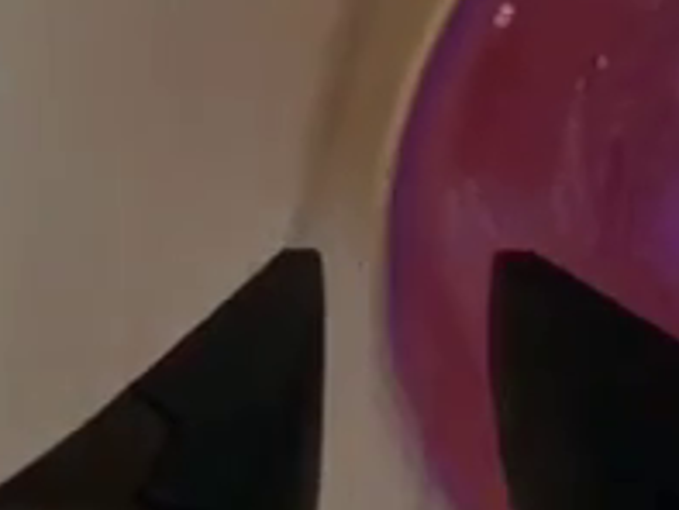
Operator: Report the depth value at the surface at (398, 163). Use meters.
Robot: Roughly 0.166 m
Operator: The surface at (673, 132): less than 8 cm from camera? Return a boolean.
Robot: False
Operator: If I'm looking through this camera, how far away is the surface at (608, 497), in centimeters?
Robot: Roughly 7.8 cm
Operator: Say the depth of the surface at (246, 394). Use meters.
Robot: Roughly 0.076 m
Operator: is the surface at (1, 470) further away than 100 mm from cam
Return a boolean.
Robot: True
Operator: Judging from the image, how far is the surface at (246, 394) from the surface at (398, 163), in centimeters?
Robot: Roughly 9.4 cm
